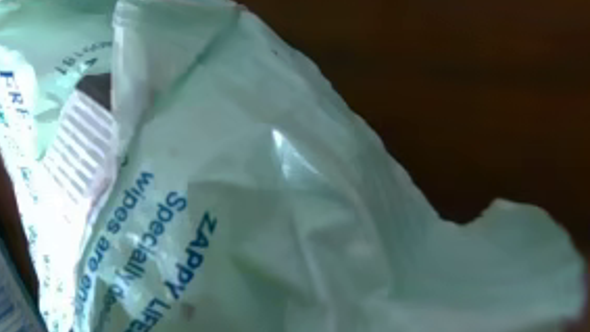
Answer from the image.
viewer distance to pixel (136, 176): 2.6 in
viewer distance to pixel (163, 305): 2.5 in
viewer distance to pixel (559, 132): 2.7 in
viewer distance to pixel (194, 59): 2.8 in
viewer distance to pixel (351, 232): 2.6 in
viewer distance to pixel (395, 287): 2.7 in
